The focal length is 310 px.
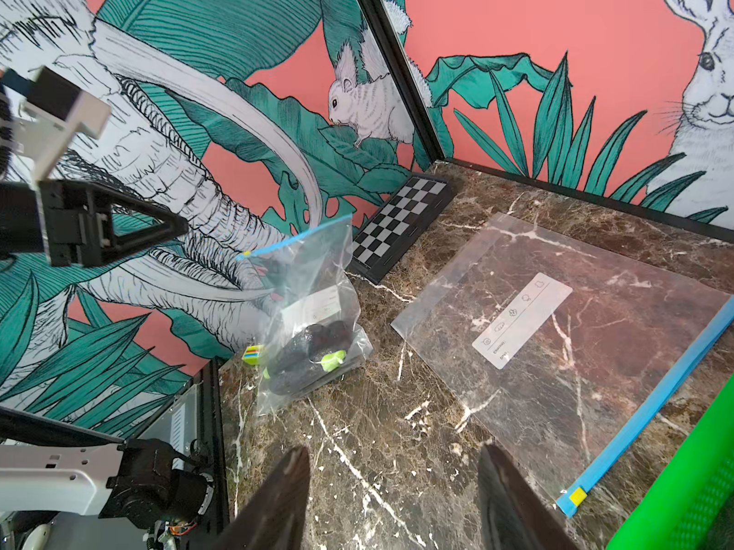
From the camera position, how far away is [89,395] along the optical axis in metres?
0.695

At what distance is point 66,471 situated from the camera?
0.400 m

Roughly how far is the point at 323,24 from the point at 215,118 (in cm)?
26.0

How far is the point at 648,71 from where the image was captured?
31.7 centimetres

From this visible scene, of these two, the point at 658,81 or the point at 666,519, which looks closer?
the point at 666,519

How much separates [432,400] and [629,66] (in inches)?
17.07

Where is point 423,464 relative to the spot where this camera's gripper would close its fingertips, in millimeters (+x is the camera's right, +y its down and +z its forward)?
(61, 160, 268)

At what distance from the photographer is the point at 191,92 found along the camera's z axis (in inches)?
21.94

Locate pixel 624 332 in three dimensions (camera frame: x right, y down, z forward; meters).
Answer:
(0.289, 0.060, 0.322)

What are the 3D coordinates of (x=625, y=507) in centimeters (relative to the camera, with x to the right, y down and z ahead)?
(22.7, 19.0, 24.8)

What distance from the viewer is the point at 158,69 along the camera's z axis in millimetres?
530

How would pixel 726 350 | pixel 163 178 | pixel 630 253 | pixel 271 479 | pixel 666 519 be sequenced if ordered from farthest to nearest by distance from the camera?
pixel 163 178
pixel 630 253
pixel 726 350
pixel 666 519
pixel 271 479

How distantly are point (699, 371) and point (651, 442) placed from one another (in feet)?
0.267

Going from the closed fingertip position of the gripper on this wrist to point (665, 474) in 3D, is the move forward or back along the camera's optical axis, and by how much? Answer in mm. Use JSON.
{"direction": "forward", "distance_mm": 89}

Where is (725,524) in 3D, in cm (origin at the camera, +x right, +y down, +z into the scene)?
(25.4, 16.5, 19.4)

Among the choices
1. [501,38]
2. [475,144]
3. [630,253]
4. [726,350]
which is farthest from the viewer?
[475,144]

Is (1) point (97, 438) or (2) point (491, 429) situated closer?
(2) point (491, 429)

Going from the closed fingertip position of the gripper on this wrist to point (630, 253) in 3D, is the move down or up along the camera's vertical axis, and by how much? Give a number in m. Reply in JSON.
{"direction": "up", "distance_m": 0.079}

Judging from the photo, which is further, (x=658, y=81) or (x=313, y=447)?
(x=313, y=447)

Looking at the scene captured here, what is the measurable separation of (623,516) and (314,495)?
0.350 metres

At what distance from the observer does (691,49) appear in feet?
0.911

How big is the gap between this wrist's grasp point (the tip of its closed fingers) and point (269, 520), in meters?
0.040

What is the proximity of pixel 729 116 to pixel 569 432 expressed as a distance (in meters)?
0.335

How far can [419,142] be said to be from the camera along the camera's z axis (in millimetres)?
771

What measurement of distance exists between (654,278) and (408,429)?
1.122 feet

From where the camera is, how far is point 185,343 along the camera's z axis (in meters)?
0.736

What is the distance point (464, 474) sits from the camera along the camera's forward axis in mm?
332
